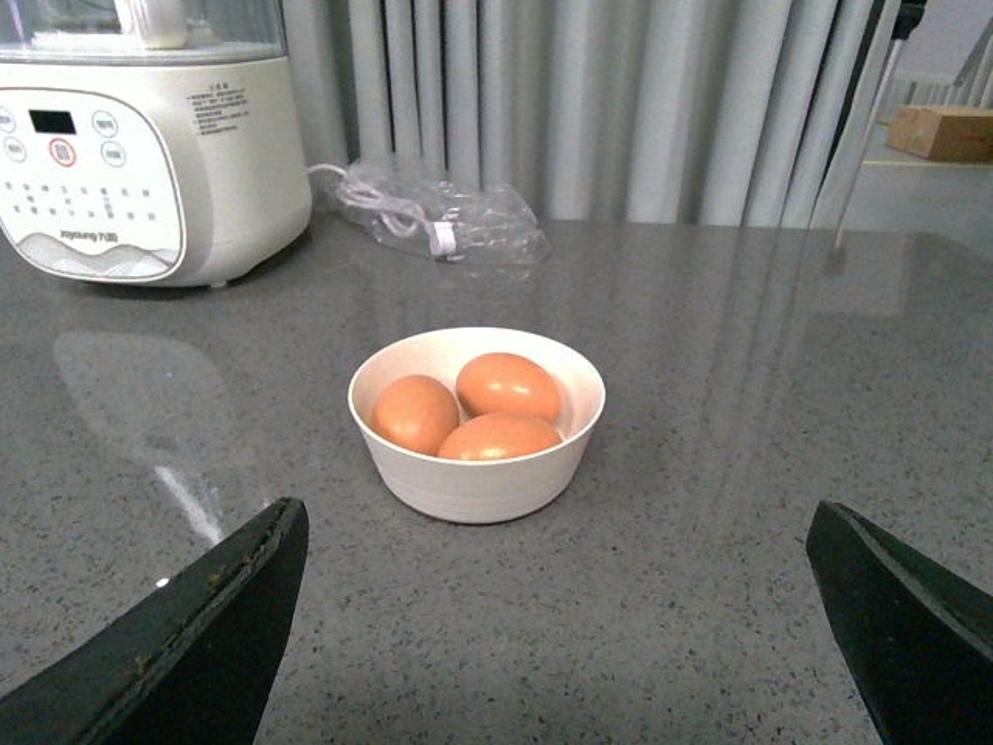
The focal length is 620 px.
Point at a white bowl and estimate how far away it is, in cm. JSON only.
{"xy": [450, 489], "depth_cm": 25.3}
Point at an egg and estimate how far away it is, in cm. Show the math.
Location: (498, 435)
Opposite edges: (442, 442), (555, 428)
Size in the image = √((555 − 442)² + (442 − 428)²) = 114 px
Actual size ≈ 5.0 cm
Distance from the camera = focal length × actual size ÷ size in the image = 620 × 5.0 ÷ 114 = 27.2 cm
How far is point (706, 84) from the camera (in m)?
0.634
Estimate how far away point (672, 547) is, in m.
0.264
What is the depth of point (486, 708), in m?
0.202
